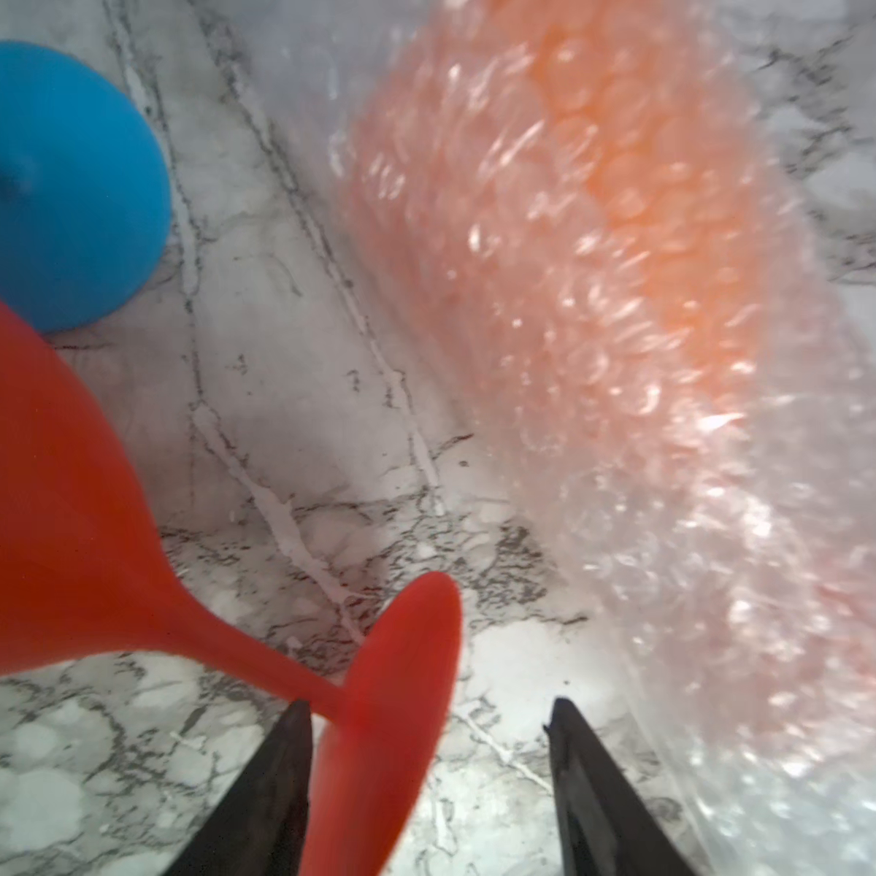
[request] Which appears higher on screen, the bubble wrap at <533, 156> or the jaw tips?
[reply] the bubble wrap at <533, 156>
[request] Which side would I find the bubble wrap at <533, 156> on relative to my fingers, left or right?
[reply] right
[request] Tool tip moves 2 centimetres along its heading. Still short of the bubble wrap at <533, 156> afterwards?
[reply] yep
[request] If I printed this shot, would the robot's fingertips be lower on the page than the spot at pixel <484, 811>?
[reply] nope
